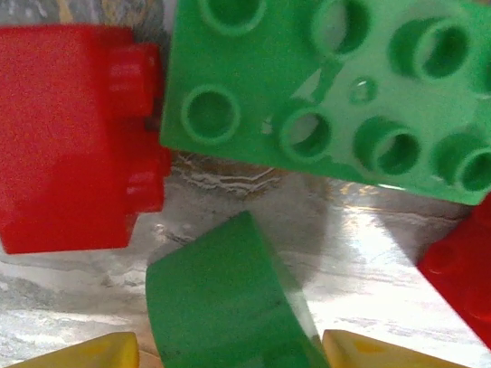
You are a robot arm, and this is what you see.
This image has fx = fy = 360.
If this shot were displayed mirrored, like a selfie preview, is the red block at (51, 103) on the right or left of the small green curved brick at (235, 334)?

right

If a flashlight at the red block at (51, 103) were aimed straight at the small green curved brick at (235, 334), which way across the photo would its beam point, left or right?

right

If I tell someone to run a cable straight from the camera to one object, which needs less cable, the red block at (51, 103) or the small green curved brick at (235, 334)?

the red block

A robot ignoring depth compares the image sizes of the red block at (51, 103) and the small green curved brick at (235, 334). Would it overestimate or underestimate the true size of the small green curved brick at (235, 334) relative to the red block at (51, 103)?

underestimate

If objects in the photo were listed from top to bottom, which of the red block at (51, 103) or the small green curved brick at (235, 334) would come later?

the small green curved brick

